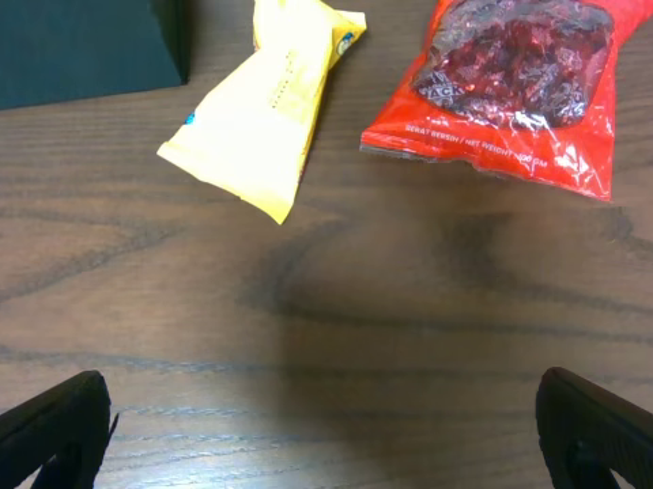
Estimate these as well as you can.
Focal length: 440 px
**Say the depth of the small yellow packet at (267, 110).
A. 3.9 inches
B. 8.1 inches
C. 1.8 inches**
B

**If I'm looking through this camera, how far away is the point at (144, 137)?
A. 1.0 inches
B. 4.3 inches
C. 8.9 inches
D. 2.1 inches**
C

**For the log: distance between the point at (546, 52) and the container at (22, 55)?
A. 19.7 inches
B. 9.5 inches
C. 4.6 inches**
B

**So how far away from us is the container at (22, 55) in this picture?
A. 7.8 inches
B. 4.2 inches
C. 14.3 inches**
A

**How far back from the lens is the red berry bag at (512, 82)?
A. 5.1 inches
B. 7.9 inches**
B

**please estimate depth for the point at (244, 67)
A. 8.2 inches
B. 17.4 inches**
A

